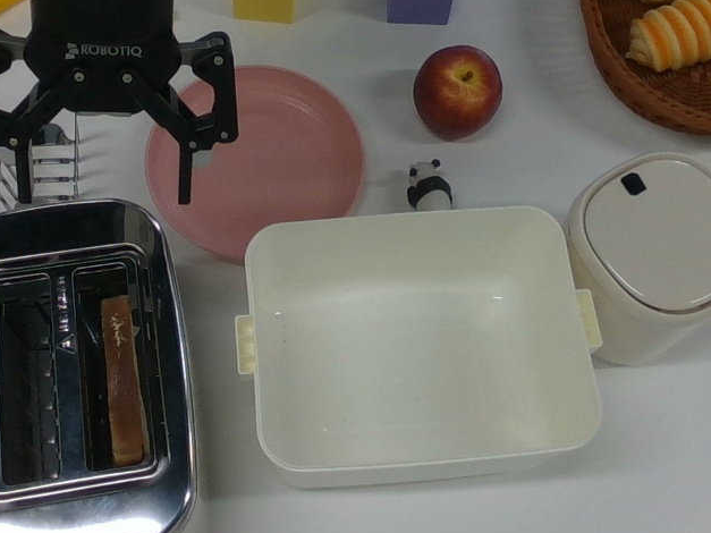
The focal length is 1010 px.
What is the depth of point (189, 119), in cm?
59.2
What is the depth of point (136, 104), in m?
0.56
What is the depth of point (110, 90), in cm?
55.4
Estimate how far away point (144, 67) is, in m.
0.55
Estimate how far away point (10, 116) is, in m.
0.57
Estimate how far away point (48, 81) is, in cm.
54.7
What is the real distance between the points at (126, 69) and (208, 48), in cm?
4.7
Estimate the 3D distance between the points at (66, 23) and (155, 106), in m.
0.07
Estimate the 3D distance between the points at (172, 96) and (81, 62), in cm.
5.8
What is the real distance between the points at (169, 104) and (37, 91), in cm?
7.5
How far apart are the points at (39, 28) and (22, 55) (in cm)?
2.8
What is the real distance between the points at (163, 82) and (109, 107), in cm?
3.4
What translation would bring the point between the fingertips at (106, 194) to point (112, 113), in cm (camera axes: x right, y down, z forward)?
1.1, -4.4, -3.9
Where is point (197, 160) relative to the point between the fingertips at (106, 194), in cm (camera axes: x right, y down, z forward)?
5.6, -2.0, -1.3
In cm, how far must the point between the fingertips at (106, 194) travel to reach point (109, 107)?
6.7
